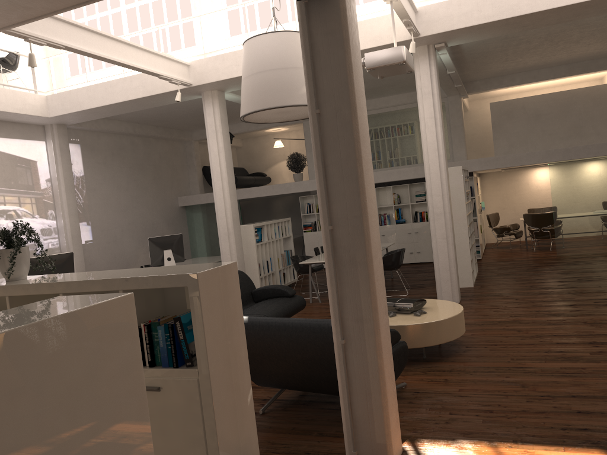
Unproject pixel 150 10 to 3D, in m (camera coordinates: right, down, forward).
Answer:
(-3.67, -5.23, 12.64)

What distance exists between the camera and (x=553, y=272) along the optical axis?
1233 centimetres

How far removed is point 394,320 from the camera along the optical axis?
712 centimetres

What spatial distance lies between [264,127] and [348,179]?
14517 mm

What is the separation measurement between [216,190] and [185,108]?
4258mm

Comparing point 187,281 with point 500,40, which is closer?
point 187,281

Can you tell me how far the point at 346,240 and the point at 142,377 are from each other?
79.3 inches

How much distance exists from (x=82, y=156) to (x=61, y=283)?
1195 cm

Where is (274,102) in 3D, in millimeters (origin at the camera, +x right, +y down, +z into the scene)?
(-401, -1749, 7335)

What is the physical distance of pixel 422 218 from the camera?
1613 cm

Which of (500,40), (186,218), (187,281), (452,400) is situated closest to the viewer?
(187,281)

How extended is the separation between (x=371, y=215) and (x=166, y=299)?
69.8 inches

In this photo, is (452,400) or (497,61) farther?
(497,61)

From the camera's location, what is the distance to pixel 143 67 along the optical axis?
377 inches

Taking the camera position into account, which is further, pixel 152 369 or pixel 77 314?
pixel 152 369

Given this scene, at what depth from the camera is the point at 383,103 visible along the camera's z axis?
16.7 metres

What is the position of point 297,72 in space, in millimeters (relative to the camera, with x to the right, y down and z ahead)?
(-80, -2188, 7422)

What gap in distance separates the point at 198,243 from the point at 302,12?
15486mm

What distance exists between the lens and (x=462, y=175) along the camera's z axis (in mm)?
11575

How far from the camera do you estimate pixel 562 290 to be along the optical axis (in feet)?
34.0

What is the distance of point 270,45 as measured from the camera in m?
7.42

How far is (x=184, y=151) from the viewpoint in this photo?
19436 mm

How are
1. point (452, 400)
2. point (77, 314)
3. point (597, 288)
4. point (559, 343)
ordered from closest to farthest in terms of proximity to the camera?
point (77, 314) < point (452, 400) < point (559, 343) < point (597, 288)
